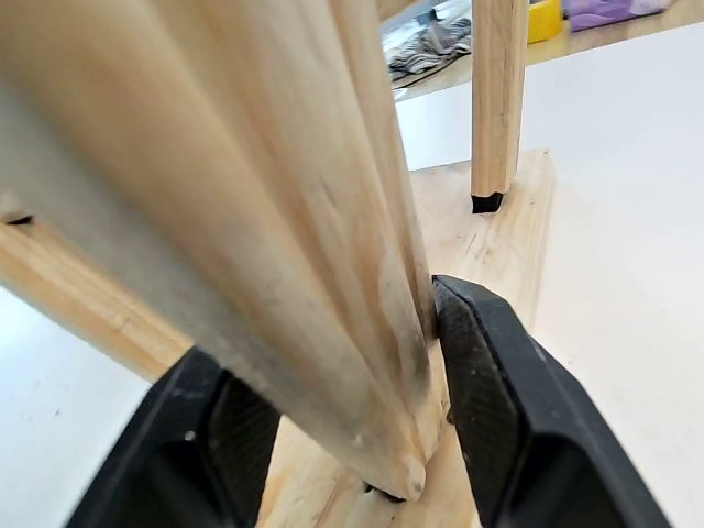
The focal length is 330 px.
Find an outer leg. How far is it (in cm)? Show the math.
Pixel: (499, 28)
Edge pixels: (472, 105), (521, 106)
Size in the image = √((521 − 472)² + (106 − 105)²) = 49 px
Physical size ≈ 2.4 cm
Depth = focal length × physical size / size in the image = 330 × 2.4 / 49 = 16.2 cm
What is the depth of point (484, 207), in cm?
19.6
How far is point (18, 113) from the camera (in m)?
0.035
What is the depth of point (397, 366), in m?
0.074
